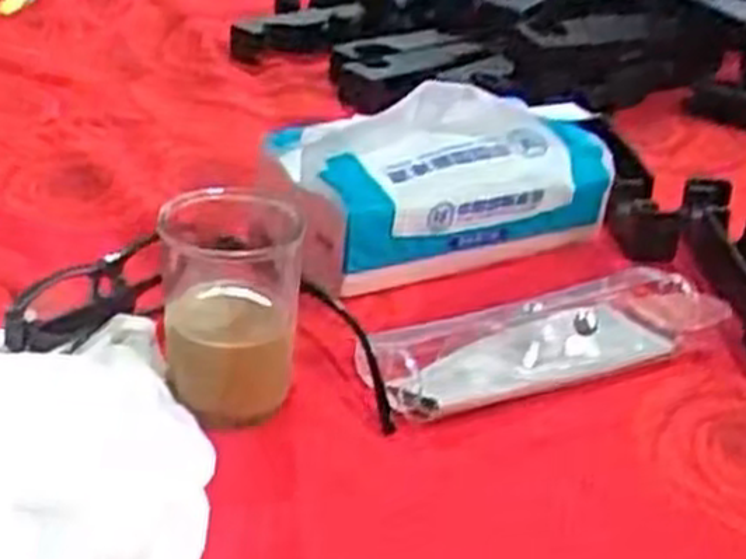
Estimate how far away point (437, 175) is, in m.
0.505
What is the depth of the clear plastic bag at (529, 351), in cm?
47.7
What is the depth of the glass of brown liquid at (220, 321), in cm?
42.3
